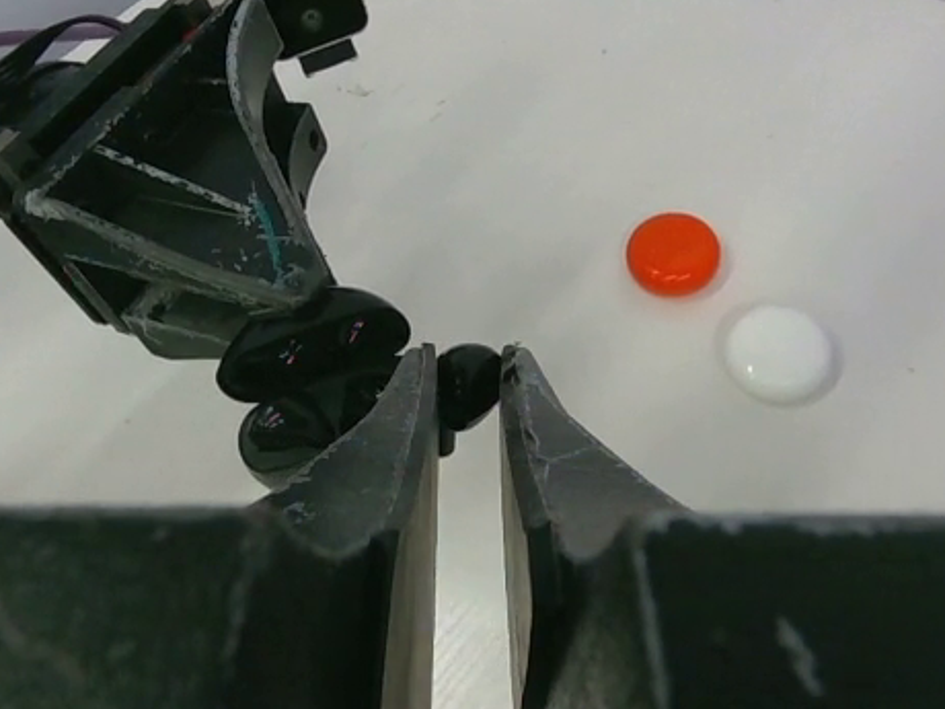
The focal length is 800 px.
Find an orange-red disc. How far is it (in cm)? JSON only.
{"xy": [672, 253], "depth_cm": 42.1}
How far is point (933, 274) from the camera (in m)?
0.403
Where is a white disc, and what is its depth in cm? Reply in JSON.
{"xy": [777, 350], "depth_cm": 38.1}
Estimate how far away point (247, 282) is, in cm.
19.2
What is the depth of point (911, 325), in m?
0.390
